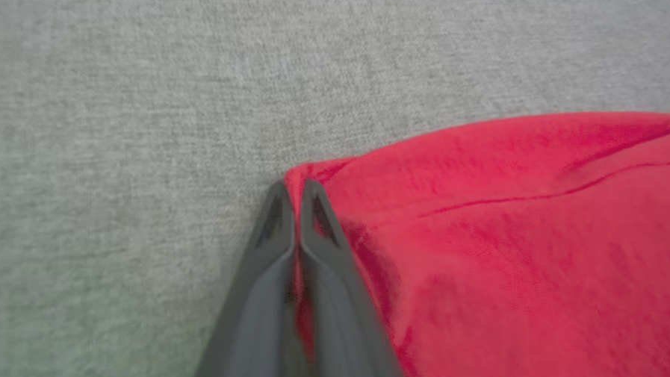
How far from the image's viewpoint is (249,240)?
0.085m

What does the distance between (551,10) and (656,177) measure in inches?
2.87

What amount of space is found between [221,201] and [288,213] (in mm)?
17

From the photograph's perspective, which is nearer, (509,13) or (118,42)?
(118,42)

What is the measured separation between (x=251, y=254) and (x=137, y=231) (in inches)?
1.09

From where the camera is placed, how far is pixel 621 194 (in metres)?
0.118

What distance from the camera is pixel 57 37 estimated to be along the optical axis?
0.089 metres

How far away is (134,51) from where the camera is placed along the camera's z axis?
9.4cm

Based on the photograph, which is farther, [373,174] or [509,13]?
[509,13]

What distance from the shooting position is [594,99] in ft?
0.435

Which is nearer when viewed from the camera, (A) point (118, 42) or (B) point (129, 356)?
(B) point (129, 356)

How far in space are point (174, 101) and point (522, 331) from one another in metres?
0.106

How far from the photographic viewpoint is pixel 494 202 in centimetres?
10.7

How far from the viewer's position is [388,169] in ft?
0.334

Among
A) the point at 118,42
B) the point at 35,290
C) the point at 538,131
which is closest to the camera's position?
the point at 35,290

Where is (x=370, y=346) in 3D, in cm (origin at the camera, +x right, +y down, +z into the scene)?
(0.6, 2.6, 6.3)

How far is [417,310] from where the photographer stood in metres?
0.089

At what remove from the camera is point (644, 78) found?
14.5 centimetres

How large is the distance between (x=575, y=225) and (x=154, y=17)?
0.444 feet

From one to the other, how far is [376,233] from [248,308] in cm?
3.9

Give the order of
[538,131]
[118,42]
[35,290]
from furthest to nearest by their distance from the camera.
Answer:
[538,131]
[118,42]
[35,290]

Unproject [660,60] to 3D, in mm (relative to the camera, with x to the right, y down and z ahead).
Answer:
(134, -53, 153)

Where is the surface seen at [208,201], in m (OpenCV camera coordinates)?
(-0.030, 0.003, 0.086)
